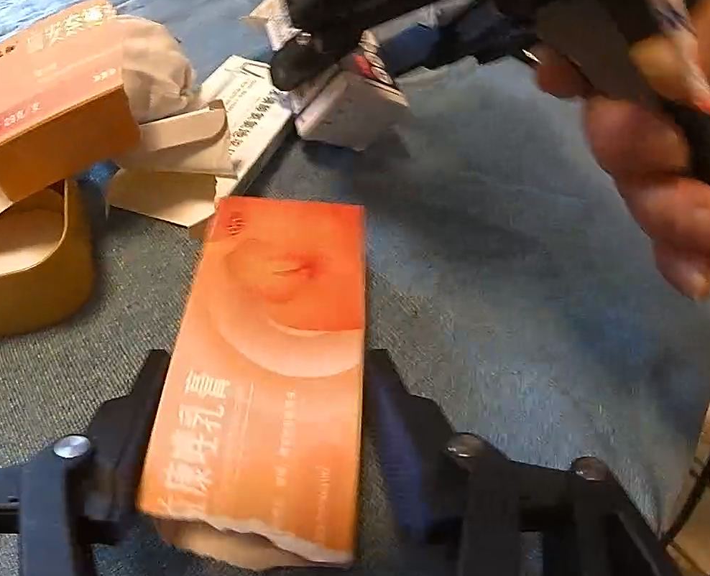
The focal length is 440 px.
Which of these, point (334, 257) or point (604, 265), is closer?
point (334, 257)

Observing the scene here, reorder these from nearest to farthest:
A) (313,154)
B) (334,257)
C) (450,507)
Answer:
(450,507) → (334,257) → (313,154)

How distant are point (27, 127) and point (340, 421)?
116 millimetres

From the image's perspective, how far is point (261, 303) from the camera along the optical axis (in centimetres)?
11.1

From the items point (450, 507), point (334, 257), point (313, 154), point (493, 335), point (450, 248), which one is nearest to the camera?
point (450, 507)

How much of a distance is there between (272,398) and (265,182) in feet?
0.342

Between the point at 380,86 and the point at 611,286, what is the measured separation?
0.127m

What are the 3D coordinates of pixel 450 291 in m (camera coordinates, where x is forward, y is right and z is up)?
(0.153, 0.034, -0.002)

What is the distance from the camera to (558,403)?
132 millimetres

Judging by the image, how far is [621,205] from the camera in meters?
0.204

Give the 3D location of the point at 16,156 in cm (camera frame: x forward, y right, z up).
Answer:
(9.7, -9.8, 3.7)

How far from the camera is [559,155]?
0.219 meters

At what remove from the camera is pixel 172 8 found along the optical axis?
0.898 ft

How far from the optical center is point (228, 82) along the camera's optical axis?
0.620 ft

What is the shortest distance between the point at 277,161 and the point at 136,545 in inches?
6.08

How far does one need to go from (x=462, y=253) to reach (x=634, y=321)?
82 mm

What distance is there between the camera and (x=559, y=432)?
12.6cm

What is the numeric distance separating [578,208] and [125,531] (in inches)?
8.44

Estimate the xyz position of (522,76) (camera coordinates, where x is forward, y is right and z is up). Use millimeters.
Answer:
(271, 124, 143)

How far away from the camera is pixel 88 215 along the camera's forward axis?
5.88 inches

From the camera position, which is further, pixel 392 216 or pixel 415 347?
pixel 392 216

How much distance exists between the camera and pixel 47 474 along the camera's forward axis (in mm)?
60

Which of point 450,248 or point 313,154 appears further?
point 313,154
